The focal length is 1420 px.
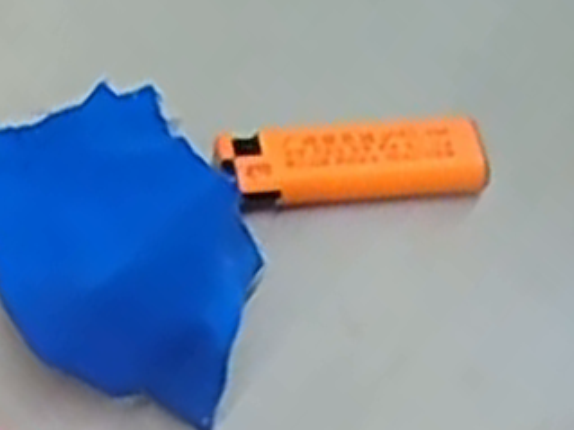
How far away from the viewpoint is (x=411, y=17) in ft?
1.60

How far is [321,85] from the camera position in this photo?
18.06 inches

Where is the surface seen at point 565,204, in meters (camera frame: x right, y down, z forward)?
(0.085, -0.003, 0.444)

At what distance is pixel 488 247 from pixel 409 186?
1.18 inches

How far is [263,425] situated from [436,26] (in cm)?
17.0

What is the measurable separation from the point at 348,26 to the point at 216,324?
0.523 feet

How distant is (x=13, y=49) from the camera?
0.46 m

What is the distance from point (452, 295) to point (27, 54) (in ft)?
0.51

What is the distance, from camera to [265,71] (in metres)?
0.46

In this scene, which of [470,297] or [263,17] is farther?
[263,17]

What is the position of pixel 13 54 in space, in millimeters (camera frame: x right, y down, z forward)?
(-88, -52, 456)

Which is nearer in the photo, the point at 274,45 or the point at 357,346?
the point at 357,346

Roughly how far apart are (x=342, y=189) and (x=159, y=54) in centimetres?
8.2

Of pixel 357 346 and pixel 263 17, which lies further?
pixel 263 17

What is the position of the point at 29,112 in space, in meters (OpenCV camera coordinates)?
(-0.080, -0.032, 0.438)

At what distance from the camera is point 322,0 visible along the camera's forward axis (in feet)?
1.60

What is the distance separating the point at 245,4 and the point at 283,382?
0.15 meters

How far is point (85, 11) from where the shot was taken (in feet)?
1.56

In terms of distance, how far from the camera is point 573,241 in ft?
1.44

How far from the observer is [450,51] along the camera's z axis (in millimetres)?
477

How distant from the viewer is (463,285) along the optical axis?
1.383 ft
